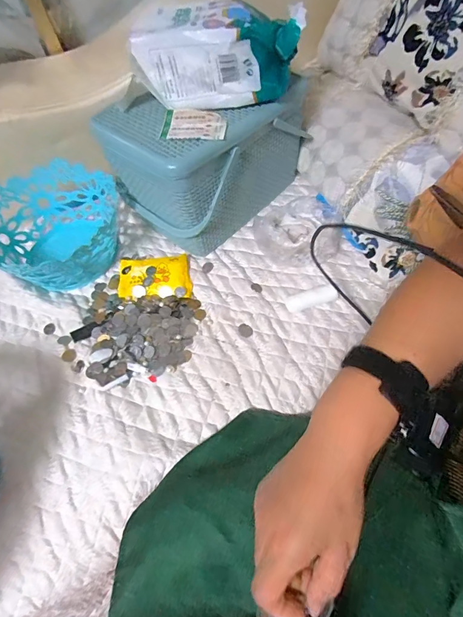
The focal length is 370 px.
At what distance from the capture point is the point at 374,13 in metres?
0.59

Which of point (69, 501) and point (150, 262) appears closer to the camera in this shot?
point (69, 501)

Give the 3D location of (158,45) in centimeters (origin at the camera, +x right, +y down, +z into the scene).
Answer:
(-9.4, -34.0, 47.0)

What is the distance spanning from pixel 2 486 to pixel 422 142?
0.78 meters

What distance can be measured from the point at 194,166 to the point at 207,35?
0.16 m

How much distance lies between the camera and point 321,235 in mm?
592

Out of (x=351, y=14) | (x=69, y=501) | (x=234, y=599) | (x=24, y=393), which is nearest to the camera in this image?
(x=234, y=599)

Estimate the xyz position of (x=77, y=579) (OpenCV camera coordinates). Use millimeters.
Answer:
(-183, 325, 465)

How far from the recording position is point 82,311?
23.91 inches

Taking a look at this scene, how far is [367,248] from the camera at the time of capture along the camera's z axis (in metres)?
0.59

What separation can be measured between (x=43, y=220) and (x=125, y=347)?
0.33 metres

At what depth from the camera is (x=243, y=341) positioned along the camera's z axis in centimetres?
56.1

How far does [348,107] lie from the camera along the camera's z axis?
650mm

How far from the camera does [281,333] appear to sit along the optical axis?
0.56 meters

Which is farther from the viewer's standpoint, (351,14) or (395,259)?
(351,14)

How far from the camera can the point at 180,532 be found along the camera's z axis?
0.39 metres

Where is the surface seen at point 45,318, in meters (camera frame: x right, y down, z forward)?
(-0.299, 0.014, 0.614)

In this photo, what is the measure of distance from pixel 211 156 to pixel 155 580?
49.7cm

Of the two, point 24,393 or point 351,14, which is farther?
point 351,14

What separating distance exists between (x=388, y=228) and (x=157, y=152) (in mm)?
364

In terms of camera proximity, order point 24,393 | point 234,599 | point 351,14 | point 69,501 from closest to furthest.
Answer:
point 234,599, point 69,501, point 24,393, point 351,14

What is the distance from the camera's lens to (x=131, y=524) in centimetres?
41.0

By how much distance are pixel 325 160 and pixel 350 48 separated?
215 mm
